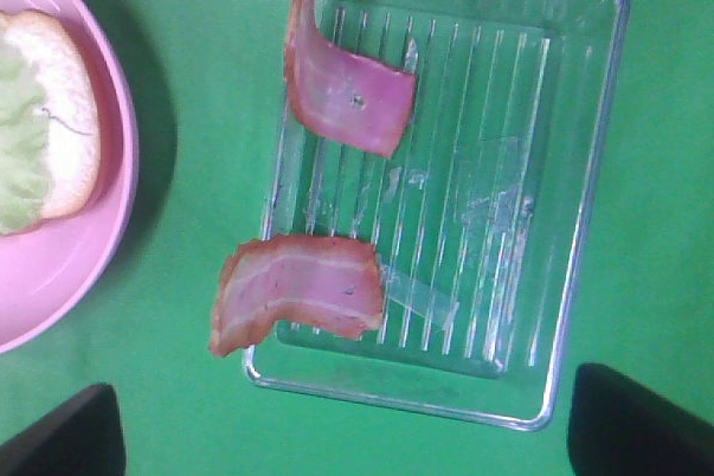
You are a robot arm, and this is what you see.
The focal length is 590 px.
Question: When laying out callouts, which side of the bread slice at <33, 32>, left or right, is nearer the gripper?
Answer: right

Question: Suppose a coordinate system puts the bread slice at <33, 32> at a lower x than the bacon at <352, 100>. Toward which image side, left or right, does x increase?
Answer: right

